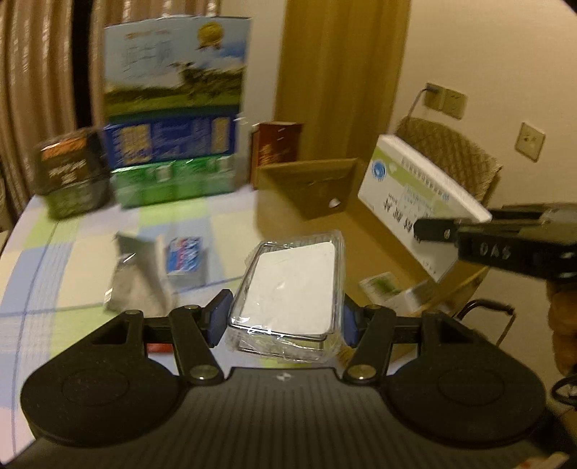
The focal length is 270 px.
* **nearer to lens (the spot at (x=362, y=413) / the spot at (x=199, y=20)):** The spot at (x=362, y=413).
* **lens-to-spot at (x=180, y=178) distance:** 506 mm.
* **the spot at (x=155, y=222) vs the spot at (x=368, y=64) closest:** The spot at (x=155, y=222).
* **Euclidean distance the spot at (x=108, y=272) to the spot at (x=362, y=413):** 434 mm.
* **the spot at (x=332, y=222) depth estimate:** 535 mm.
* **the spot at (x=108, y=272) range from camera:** 356 mm.
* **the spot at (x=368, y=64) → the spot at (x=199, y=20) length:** 650 mm.
